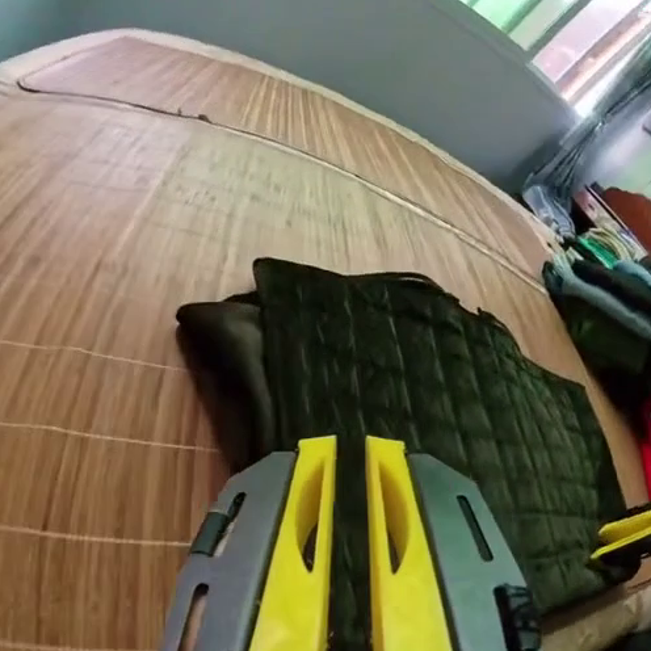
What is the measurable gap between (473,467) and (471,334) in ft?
0.688

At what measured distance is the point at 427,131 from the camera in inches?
78.39

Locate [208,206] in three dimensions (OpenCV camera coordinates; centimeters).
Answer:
(-14.5, -15.6, 46.3)

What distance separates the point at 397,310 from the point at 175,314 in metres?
0.241

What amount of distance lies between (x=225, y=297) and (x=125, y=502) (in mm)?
218

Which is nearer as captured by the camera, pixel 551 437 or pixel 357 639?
pixel 357 639

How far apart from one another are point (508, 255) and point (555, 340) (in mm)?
297

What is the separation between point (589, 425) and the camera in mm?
530

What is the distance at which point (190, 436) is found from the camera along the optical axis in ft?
0.840

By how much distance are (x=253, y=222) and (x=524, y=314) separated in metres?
0.604

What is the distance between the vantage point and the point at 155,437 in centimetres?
24.3

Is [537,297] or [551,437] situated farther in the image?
[537,297]

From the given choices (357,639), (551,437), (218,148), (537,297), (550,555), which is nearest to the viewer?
(357,639)

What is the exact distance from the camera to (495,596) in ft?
0.194

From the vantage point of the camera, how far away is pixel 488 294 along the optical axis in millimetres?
717

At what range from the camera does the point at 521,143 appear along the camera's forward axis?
2046 millimetres

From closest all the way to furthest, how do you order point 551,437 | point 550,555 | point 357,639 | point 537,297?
point 357,639
point 550,555
point 551,437
point 537,297

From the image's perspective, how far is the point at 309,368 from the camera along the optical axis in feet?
1.001

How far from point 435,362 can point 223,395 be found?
232 mm

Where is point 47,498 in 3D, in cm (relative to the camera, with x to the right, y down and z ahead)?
(-17.9, 9.2, 17.9)

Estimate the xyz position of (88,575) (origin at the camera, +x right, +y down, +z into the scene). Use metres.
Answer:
(-0.147, 0.134, 0.159)

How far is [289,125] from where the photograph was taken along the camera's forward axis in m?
0.806
